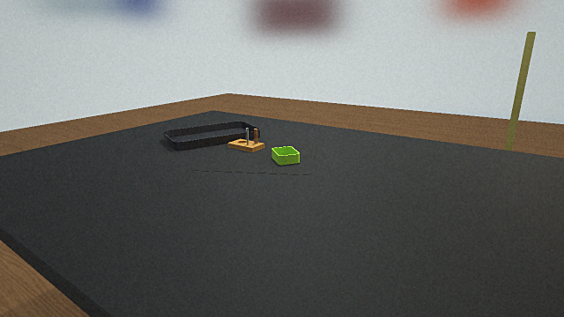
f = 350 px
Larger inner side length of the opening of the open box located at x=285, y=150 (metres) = 0.063 meters
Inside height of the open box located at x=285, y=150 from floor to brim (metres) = 0.019 meters
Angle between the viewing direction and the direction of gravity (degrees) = 72 deg
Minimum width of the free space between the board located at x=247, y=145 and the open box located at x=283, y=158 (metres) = 0.064 meters
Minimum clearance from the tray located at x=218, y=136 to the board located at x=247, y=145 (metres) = 0.016 meters
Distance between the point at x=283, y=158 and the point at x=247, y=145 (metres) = 0.151 meters
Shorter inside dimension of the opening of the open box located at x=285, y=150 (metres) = 0.048 meters
